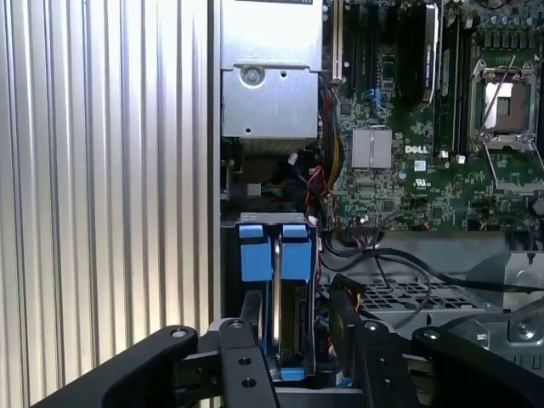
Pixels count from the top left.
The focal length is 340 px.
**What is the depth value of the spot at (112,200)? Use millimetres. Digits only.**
383

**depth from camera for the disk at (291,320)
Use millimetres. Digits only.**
247

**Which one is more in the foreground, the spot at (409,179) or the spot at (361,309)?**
spot at (361,309)

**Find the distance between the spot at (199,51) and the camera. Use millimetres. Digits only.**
377

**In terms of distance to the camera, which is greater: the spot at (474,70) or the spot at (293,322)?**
spot at (474,70)

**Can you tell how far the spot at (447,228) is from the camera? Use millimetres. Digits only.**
389

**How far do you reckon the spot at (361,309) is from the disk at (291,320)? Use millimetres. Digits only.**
94

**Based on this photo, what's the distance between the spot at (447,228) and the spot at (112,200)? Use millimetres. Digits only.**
389

